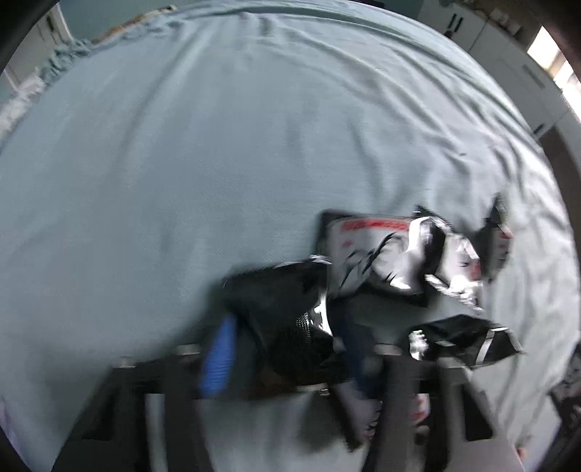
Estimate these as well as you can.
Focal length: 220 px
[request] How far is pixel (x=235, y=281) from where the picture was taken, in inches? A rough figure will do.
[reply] Roughly 4 in.
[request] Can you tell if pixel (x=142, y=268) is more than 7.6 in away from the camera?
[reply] Nope.
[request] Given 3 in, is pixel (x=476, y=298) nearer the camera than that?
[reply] Nope.
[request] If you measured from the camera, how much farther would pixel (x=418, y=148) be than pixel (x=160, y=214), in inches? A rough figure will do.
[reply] Roughly 1 in.
